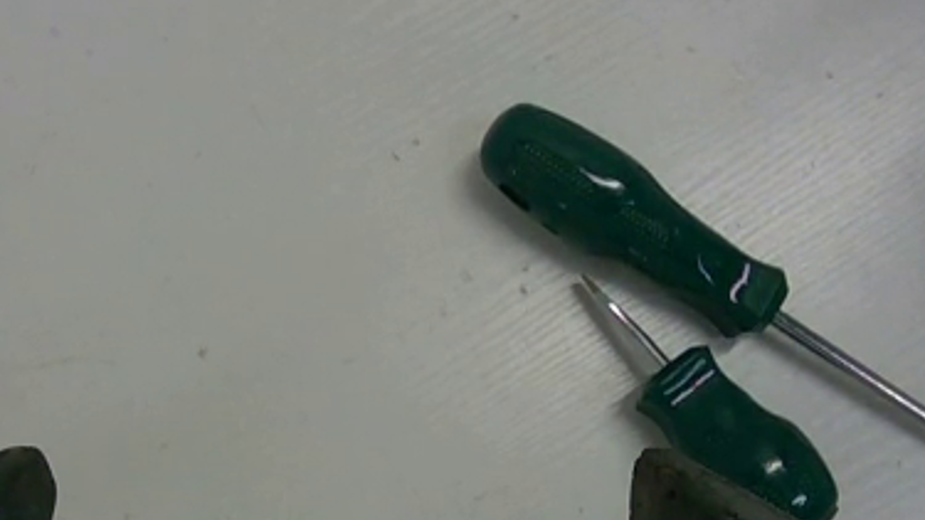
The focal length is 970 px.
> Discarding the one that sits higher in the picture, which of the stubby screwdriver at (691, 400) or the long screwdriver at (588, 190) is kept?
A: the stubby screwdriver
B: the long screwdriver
A
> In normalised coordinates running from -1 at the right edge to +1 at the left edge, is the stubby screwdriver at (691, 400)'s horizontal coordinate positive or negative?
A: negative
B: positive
A
